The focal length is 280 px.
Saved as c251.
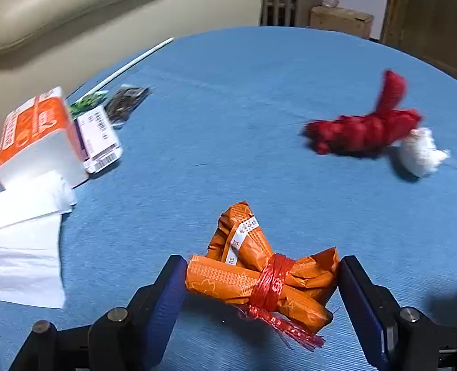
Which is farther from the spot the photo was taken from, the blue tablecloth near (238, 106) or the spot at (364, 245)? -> blue tablecloth near (238, 106)
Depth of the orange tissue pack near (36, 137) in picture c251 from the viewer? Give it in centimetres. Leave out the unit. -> 21.4
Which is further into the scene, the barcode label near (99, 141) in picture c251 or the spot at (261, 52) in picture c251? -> spot at (261, 52) in picture c251
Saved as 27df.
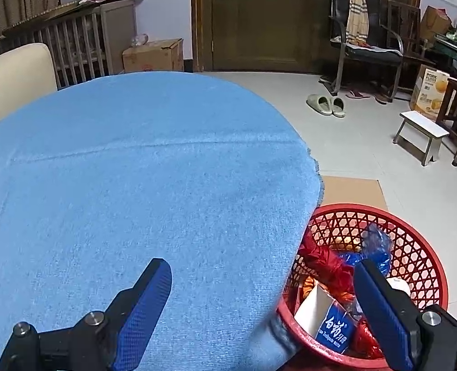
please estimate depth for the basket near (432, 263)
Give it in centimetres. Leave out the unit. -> 31.5
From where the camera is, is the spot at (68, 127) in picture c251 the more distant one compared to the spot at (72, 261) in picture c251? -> Yes
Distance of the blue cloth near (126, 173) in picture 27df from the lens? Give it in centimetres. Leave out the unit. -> 35.6
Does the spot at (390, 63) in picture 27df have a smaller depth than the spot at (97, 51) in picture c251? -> No
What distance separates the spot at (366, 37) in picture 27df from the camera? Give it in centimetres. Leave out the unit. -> 203.6
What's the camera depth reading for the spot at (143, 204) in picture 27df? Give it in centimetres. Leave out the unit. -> 31.0
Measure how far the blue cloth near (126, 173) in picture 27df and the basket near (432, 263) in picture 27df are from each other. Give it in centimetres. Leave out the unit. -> 45.8
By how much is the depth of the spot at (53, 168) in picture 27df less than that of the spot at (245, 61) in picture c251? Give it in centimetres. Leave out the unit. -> 7.3
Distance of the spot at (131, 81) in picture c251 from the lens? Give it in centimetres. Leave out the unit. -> 43.2
